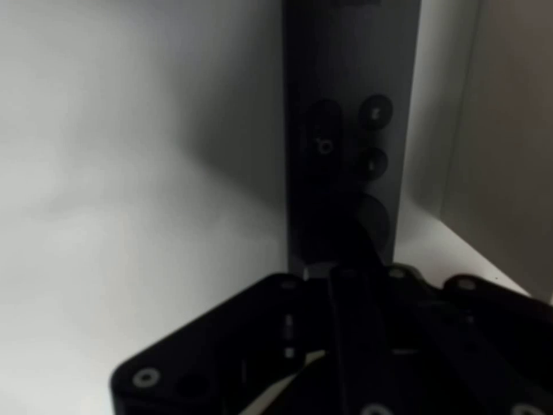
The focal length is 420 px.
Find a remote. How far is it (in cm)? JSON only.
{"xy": [348, 36], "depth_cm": 13.6}
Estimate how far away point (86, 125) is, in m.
0.138
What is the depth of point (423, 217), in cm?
18.3
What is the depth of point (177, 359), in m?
0.091
